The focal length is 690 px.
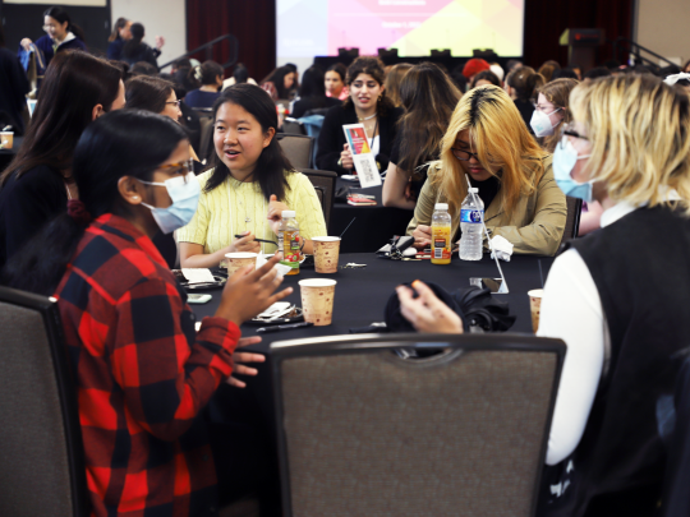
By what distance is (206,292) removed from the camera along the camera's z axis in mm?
2025

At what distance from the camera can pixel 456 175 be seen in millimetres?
2636

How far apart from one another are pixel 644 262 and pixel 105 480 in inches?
41.5

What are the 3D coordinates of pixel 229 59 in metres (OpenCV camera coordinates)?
(-2.25, -3.88, 13.45)

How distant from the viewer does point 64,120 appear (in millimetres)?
2084

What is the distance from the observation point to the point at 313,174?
304 centimetres

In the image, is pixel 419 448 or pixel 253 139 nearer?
pixel 419 448

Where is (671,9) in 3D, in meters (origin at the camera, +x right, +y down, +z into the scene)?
(6.54, -4.99, 13.66)

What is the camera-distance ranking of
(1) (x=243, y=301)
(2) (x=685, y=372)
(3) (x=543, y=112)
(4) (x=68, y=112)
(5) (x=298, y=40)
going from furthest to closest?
(5) (x=298, y=40), (3) (x=543, y=112), (4) (x=68, y=112), (1) (x=243, y=301), (2) (x=685, y=372)

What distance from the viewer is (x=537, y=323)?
5.53 feet

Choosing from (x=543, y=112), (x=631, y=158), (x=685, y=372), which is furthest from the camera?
(x=543, y=112)

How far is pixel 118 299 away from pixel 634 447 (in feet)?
3.11

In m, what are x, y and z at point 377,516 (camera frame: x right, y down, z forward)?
(0.05, 0.41, 1.09)

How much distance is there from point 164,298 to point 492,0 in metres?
12.8

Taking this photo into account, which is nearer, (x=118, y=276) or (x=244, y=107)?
(x=118, y=276)

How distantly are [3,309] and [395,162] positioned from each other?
2.52 meters

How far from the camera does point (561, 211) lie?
2545 millimetres

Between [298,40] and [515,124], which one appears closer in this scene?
[515,124]

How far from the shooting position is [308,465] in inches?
41.6

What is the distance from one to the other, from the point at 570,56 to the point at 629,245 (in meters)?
11.4

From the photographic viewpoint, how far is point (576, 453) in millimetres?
1247

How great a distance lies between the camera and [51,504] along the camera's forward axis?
1.28 meters

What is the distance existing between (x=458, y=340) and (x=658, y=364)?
0.41 metres
